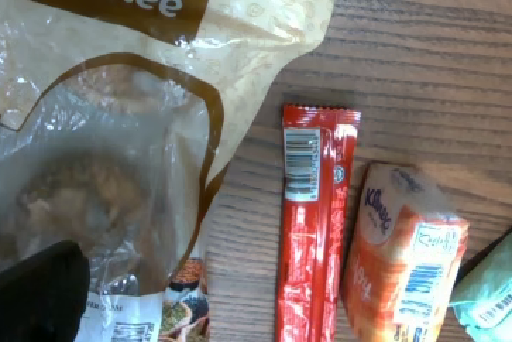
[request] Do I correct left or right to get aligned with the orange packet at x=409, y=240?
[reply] right
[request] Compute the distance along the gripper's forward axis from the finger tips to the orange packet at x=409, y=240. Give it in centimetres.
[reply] 6.0
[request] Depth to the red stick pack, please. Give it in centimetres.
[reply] 19.6
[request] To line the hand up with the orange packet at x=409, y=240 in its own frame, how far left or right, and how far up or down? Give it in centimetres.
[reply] right 3.4 / down 4.8
